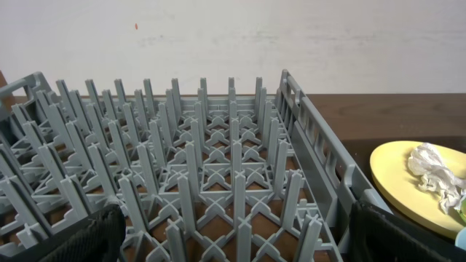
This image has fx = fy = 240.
Query: In the photo, does the yellow plate located at <416, 203> appear to the left of the hand? Return JSON.
Result: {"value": false}
Query: Looking at this photo, what's the depth of the yellow plate located at <416, 203> (mm)? No need to be exact. Return JSON.
Result: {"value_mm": 298}
